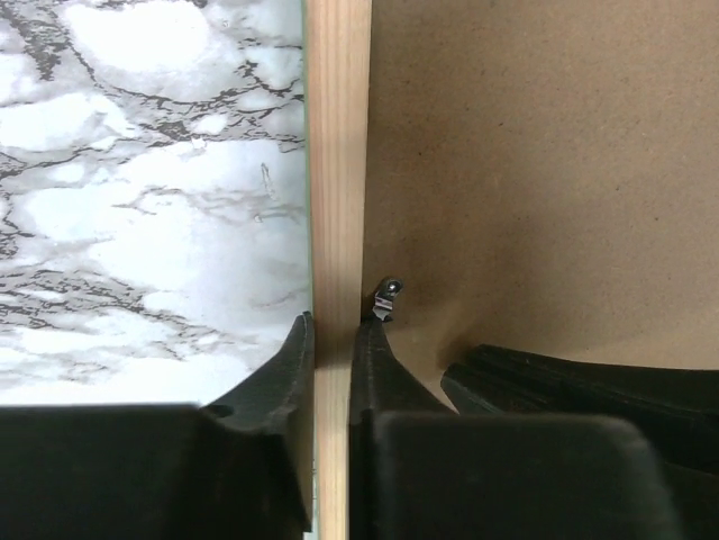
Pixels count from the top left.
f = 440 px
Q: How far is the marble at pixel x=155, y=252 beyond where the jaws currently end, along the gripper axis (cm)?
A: 1.2 cm
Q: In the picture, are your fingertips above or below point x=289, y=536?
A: above
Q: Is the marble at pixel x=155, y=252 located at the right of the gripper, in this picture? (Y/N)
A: N
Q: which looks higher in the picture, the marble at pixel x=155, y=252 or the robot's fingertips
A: the marble at pixel x=155, y=252
